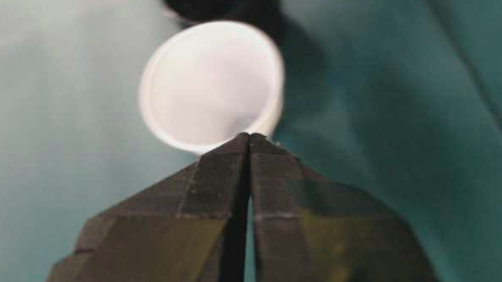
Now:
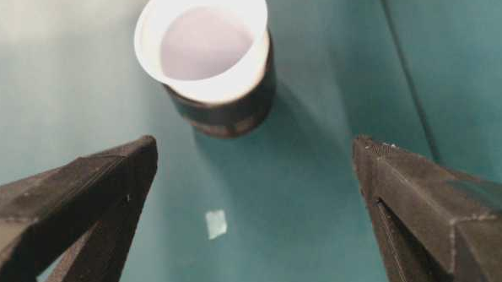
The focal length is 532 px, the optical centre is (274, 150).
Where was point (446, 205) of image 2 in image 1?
on the gripper
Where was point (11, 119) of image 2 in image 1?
[45, 96]
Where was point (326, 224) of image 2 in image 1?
[351, 125]
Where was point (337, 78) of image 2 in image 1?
out of view
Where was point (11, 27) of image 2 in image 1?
[37, 19]
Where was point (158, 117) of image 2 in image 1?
hidden
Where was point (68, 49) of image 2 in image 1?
[88, 25]
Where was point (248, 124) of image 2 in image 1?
hidden
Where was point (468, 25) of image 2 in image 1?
out of view
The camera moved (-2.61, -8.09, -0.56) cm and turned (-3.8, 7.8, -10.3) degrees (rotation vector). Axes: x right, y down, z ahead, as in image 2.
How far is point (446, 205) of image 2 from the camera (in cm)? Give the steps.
In image 1: it moves with the camera, so can't triangulate
Estimated depth: about 7.3 cm
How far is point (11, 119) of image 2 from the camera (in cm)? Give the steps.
In image 1: (45, 96)
Lens distortion: small
Corrected for the turn = (45, 96) rotated by (3.8, -7.8, 10.3) degrees = (-32, 5)
Disparity in y = 5 - 119 = -114 px
Pixels from centre = 5 - 150 = -145 px
Depth = (focal length * move down - pixels from centre * move ahead) / disparity = (532 * (-8.09) - (-145) * (-0.56)) / (-114) = (-4303.88 - 81.2) / (-114) = -4385.08 / (-114) = 38.5 cm
